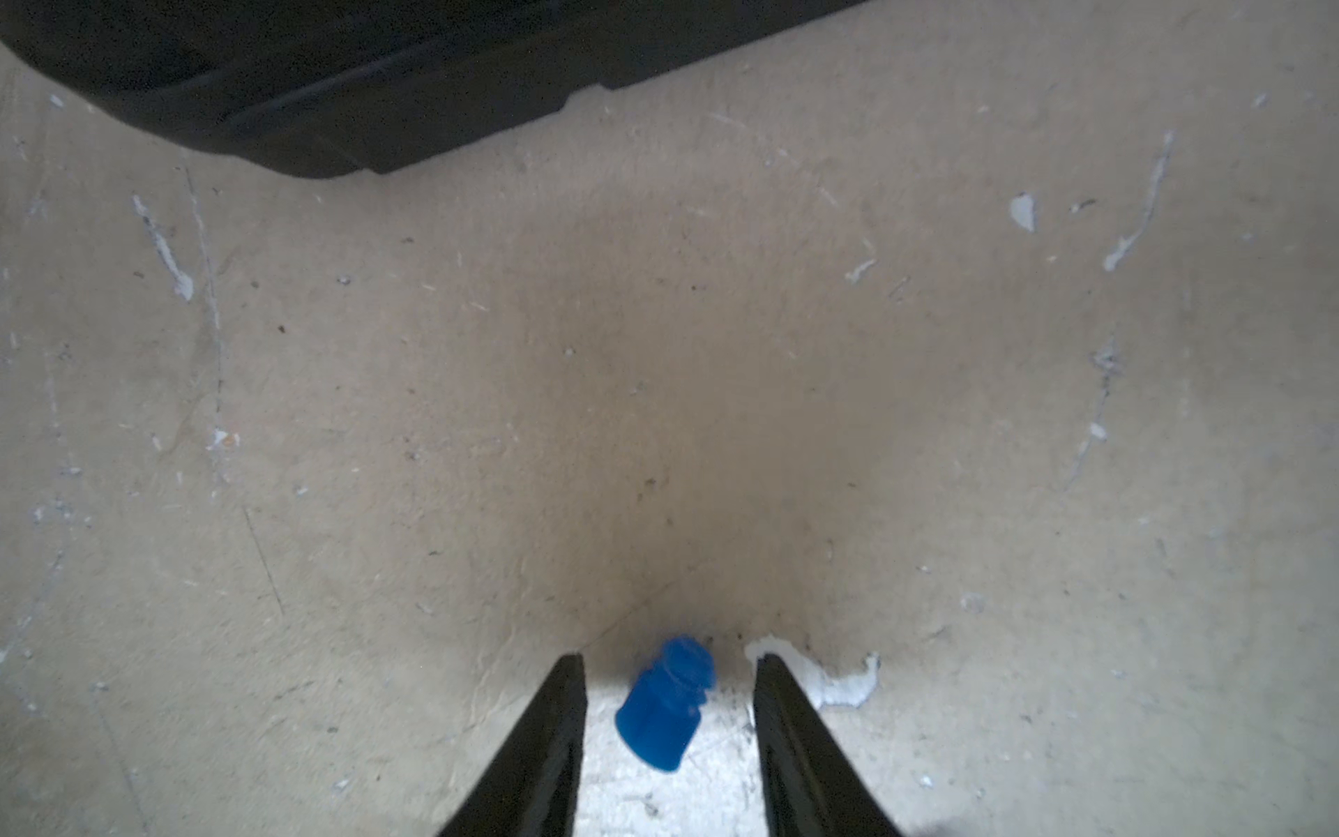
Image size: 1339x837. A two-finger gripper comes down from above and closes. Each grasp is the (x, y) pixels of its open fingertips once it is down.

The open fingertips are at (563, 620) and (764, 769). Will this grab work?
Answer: Yes

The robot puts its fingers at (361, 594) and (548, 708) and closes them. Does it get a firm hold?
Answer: No

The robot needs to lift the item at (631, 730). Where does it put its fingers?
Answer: [[575, 612], [757, 774]]

